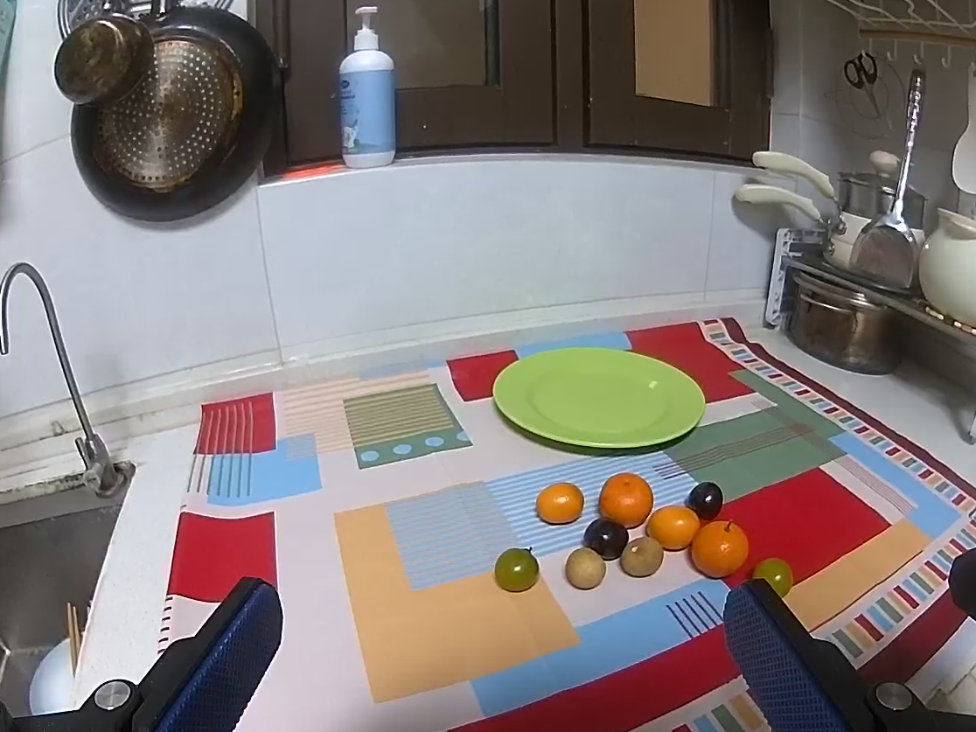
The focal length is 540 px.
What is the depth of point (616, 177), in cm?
61.3
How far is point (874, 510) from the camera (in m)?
0.394
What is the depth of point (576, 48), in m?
0.570
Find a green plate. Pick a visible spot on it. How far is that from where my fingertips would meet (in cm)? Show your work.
Where the fingertips would meet: at (501, 569), depth ≈ 13.1 cm
Green plate: at (584, 398), depth ≈ 57.2 cm
Ahead = object depth - fingertip depth = 57.2 - 13.1 = 44.1 cm
Right of the fingertips ≈ 8.8 cm
Down from the fingertips ≈ -6.8 cm
Total distance = √(ahead² + right² + down²) = √(44.1² + 8.8² + (-6.8)²) = 45.5 cm
